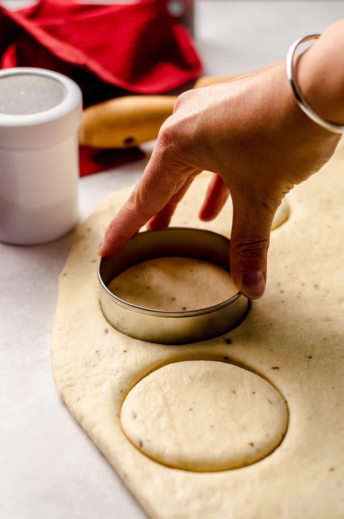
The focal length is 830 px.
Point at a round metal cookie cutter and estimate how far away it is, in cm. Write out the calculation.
Pixel: (167, 320)
Endpoints: (99, 282), (248, 300)
Size in pixels = √((248 - 99)² + (300 - 282)²) = 150 px
True size ≈ 7.8 cm
Distance = focal length · true size / size in pixels = 830 · 7.8 / 150 = 43.2 cm
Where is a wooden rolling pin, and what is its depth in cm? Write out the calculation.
Pixel: (132, 118)
Endpoints: (79, 138), (239, 74)
Size in pixels = √((239 - 79)² + (138 - 74)²) = 172 px
True size ≈ 12.1 cm
Distance = focal length · true size / size in pixels = 830 · 12.1 / 172 = 58.4 cm
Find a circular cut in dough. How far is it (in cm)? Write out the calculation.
Pixel: (205, 416)
Endpoints: (120, 413), (287, 419)
Size in pixels = √((287 - 120)² + (419 - 413)²) = 167 px
True size ≈ 7.9 cm
Distance = focal length · true size / size in pixels = 830 · 7.9 / 167 = 39.3 cm
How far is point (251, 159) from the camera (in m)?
0.383
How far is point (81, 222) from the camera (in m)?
0.535
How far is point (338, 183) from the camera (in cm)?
54.5
